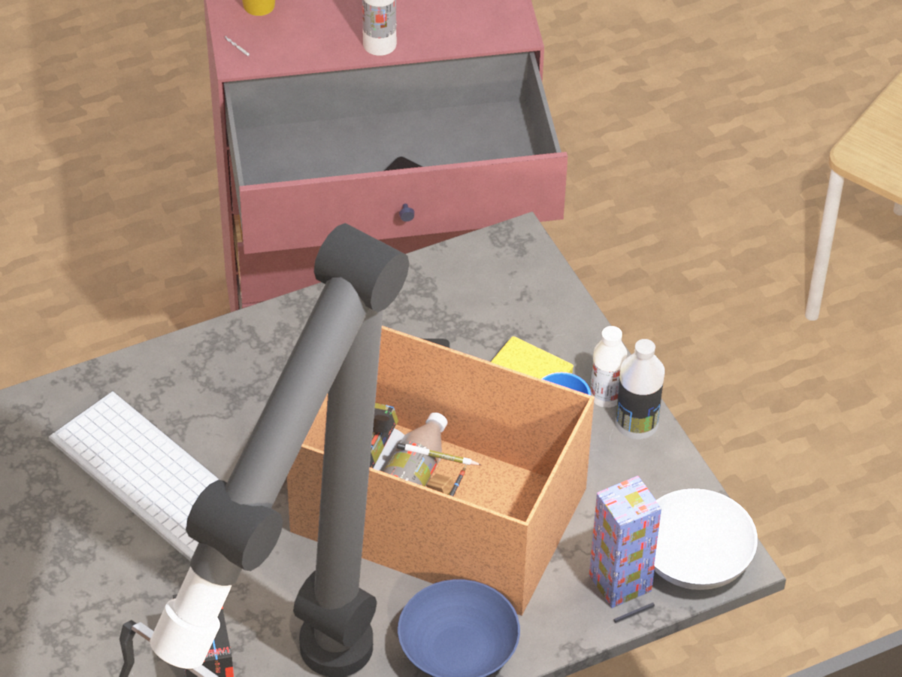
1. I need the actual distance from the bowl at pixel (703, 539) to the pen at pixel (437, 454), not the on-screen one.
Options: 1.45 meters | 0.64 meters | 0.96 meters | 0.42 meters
0.42 meters
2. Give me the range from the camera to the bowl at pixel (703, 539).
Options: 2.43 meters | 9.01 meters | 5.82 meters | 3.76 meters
3.76 meters
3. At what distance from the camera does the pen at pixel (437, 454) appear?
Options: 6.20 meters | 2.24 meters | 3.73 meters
3.73 meters
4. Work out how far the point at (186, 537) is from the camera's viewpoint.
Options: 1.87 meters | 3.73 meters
3.73 meters
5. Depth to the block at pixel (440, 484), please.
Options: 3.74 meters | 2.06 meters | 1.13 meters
3.74 meters
